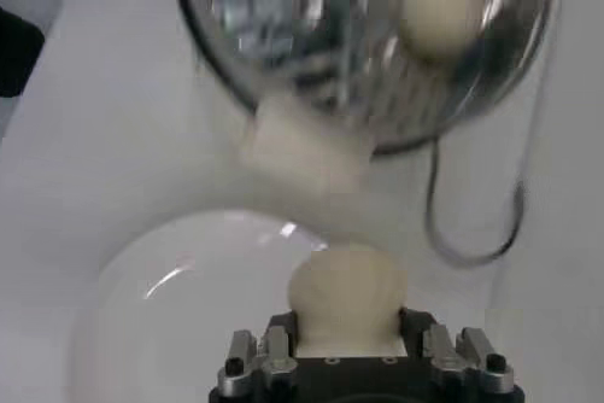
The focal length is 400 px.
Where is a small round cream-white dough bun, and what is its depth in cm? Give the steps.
Location: (439, 22)
Endpoints: (399, 31), (479, 31)
Size in the image = 479 − 399 = 80 px
Real size ≈ 6.9 cm
Depth = focal length × real size ÷ size in the image = 400 × 6.9 ÷ 80 = 34.5 cm
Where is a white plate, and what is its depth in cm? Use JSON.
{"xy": [189, 287], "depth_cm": 42.5}
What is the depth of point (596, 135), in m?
0.471
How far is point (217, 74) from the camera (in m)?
0.295
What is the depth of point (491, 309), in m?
0.537
